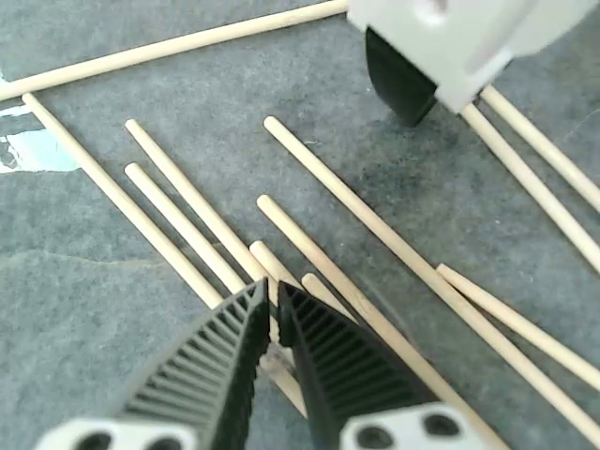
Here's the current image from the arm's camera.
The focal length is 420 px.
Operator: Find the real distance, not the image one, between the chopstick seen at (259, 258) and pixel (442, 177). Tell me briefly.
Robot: My estimate is 7.4 cm.
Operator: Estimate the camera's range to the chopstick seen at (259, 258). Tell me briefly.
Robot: Around 14.9 cm.
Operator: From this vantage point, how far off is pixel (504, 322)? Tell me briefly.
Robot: Estimated at 14.3 cm.
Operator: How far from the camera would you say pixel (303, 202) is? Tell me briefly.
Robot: 15.6 cm, roughly.
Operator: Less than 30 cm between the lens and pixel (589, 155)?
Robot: yes
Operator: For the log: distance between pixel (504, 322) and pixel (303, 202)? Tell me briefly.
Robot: Straight line: 8.1 cm.
